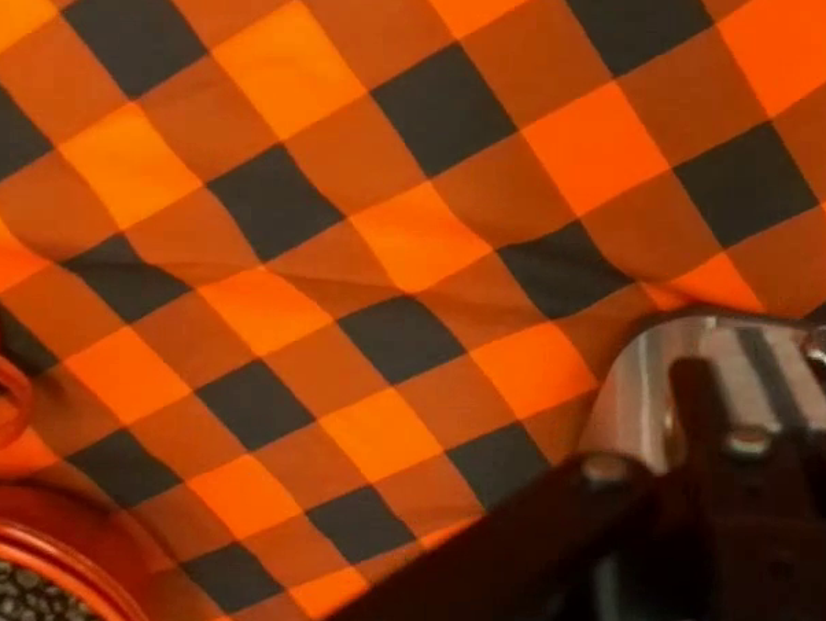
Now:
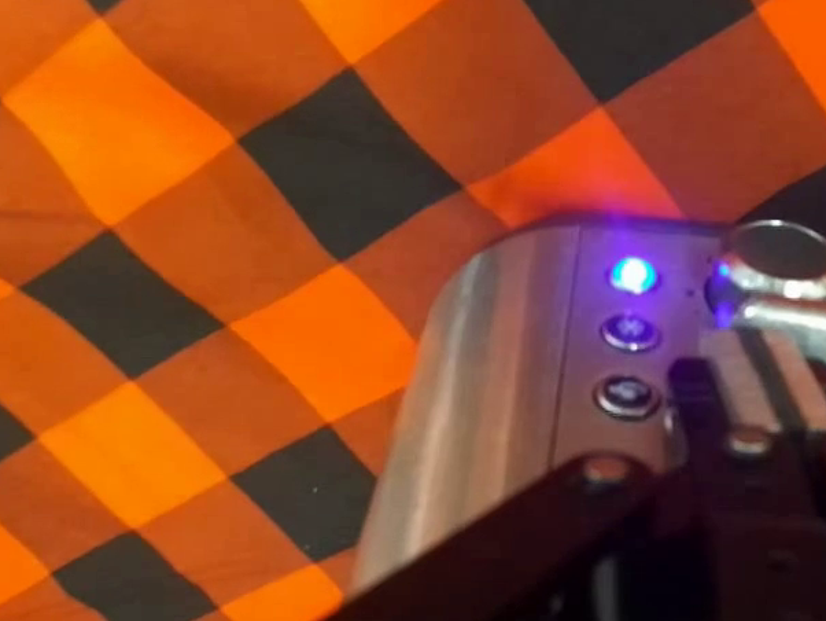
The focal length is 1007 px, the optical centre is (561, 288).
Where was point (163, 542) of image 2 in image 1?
[389, 493]
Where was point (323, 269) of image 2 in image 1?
[536, 329]
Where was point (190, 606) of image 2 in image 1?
[397, 538]
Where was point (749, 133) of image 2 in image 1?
[810, 270]
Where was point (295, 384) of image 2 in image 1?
[503, 396]
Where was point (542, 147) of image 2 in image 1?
[686, 268]
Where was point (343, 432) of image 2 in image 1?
[528, 428]
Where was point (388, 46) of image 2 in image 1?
[603, 206]
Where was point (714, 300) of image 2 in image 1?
hidden
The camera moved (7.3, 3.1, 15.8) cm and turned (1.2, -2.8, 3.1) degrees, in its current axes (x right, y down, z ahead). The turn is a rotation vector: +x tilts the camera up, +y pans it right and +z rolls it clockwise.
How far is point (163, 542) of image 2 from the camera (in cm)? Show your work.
In image 1: (389, 493)
Lens distortion: small
With the camera's turn undone = (389, 493) rotated by (-1.2, 2.8, -3.1) degrees = (450, 521)
Disparity in x = 450 − 163 = 287 px
Pixels from centre = 450 − 561 = -111 px
Depth = (focal length × move right − pixels from centre × move ahead) ÷ disparity = (1007 × 7.3 − (-111) × 15.8) ÷ 287 = (7351.1 − (-1753.8)) ÷ 287 = 9104.9 ÷ 287 = 31.7 cm
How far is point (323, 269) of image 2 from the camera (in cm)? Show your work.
In image 1: (536, 329)
Lens distortion: small
With the camera's turn undone = (536, 329) rotated by (-1.2, 2.8, -3.1) degrees = (588, 350)
Disparity in x = 588 − 323 = 265 px
Pixels from centre = 588 − 561 = 27 px
Depth = (focal length × move right − pixels from centre × move ahead) ÷ disparity = (1007 × 7.3 − 27 × 15.8) ÷ 265 = (7351.1 − 426.6) ÷ 265 = 6924.5 ÷ 265 = 26.1 cm
